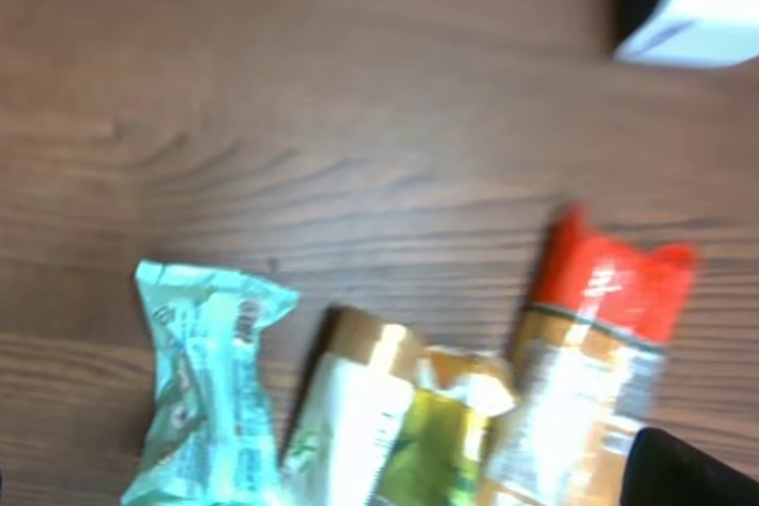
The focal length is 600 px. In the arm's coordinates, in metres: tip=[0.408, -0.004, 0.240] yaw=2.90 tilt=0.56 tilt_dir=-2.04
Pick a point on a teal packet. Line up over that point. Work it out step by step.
Teal packet: at (211, 305)
Where the gripper would land: (240, 353)
Offset right in the picture: about -0.015 m
Offset up in the picture: about 0.023 m
Picture right, in the arm's axes = (cos(yaw), sin(yaw)) = (cos(2.90), sin(2.90)) = (-0.971, 0.239)
Picture up, in the arm's axes = (-sin(yaw), cos(yaw)) = (-0.239, -0.971)
Move = offset right * picture right + offset up * picture up = -0.015 * (-0.971, 0.239) + 0.023 * (-0.239, -0.971) = (0.009, -0.026) m
Goal = tip + move = (0.408, -0.004) + (0.009, -0.026) = (0.417, -0.030) m
Distance to move = sqrt(0.009^2 + (-0.026)^2) = 0.028 m
Lined up already (within 0.02 m)? 0.028 >= 0.02, so no
